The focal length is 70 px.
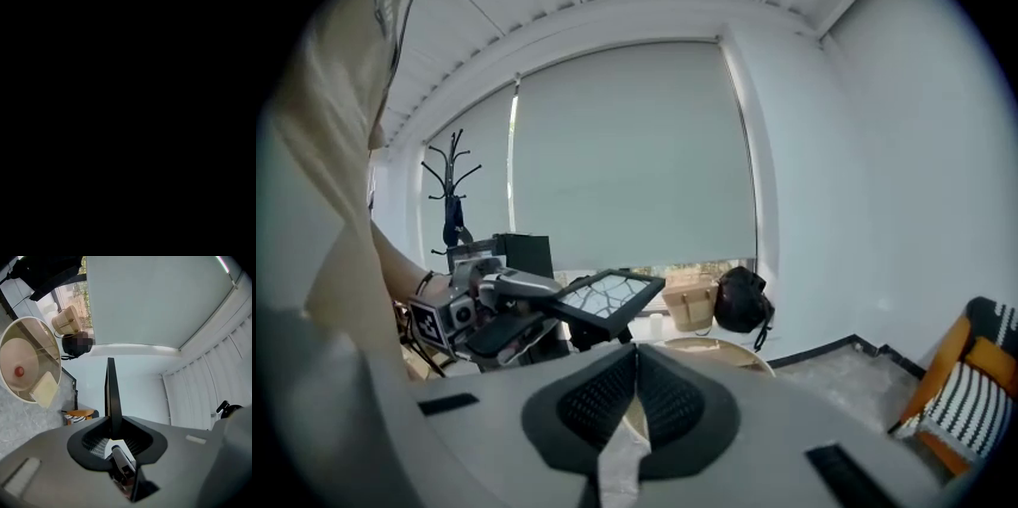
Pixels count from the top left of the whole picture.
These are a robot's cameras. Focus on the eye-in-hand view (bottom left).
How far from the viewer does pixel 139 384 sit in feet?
6.801

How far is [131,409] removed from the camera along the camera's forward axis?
1.845 meters

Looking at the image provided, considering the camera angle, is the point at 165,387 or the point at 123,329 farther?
the point at 165,387

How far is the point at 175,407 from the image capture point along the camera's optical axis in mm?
1969

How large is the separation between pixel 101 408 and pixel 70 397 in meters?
0.807

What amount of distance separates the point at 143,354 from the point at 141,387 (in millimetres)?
1079

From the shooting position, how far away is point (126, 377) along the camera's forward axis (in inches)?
80.65

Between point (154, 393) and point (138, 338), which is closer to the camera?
point (138, 338)

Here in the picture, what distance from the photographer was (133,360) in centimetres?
128.9

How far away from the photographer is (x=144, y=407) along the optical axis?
6.288ft

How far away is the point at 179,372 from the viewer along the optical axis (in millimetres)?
1871

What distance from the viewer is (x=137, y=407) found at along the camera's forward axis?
1883 mm

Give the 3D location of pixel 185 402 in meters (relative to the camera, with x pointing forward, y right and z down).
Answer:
(1.655, 1.564, 0.525)

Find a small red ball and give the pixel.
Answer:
(18, 371)

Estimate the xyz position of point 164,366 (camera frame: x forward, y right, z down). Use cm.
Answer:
(170.9, 93.0, -38.4)

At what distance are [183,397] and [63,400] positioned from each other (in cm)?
282.2

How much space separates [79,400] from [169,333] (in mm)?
2383
